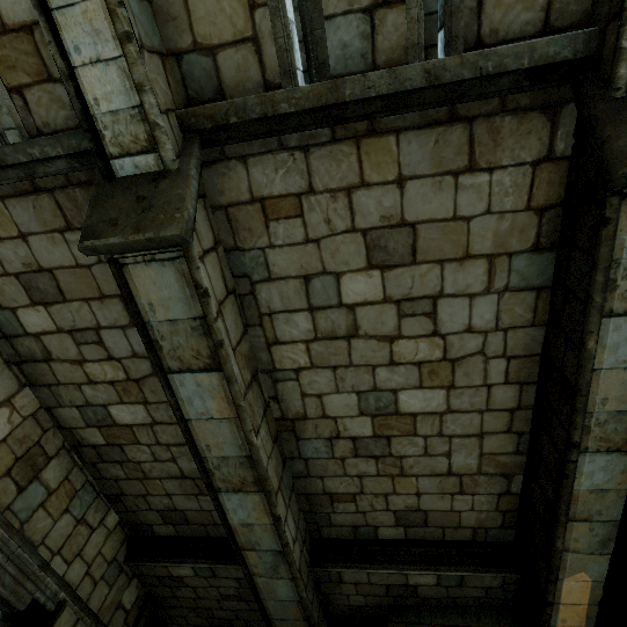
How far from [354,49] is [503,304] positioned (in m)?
2.50

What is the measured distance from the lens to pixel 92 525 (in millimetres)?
5647

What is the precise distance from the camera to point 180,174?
9.78 feet

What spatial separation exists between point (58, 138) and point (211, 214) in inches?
53.2

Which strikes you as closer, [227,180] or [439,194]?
[439,194]

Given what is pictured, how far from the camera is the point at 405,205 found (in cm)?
323

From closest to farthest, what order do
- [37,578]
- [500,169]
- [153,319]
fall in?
[500,169]
[153,319]
[37,578]

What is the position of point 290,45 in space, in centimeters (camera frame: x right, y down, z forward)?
(-17, -202, 292)

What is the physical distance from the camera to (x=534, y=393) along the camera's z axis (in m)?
3.91

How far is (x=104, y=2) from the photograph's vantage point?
8.55 feet

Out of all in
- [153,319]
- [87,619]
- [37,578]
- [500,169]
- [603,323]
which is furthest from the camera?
[87,619]

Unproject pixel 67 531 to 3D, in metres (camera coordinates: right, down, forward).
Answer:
(-3.47, 3.10, 5.26)

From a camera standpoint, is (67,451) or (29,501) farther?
(67,451)

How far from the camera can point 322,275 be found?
364 centimetres

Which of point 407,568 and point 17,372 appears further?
point 407,568

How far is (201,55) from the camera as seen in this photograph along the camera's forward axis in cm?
301

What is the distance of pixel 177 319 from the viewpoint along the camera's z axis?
331 centimetres

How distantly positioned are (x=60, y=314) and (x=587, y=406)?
5355mm

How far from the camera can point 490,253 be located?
3304 millimetres

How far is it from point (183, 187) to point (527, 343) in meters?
3.47

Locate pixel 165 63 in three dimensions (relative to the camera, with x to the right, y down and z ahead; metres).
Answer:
(-1.13, -1.92, 3.00)

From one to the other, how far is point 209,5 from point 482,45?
6.58 ft

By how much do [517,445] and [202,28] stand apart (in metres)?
5.13
